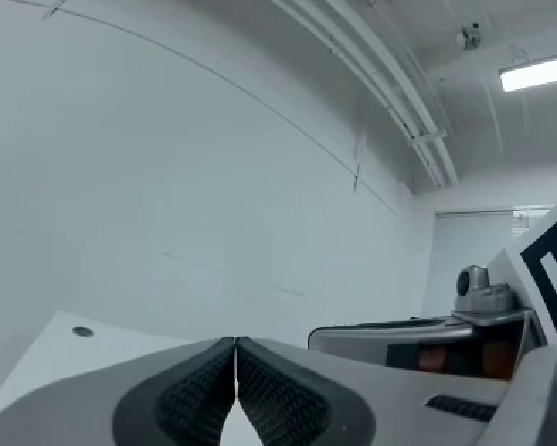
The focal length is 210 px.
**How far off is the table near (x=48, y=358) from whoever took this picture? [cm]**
25.5 cm.

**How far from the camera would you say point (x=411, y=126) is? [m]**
1.783 m.

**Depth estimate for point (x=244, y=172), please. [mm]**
1163 mm.

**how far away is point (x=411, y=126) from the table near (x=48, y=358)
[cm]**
258.7 cm.

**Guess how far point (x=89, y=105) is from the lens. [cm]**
67.8 cm.

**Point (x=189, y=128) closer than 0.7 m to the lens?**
No.

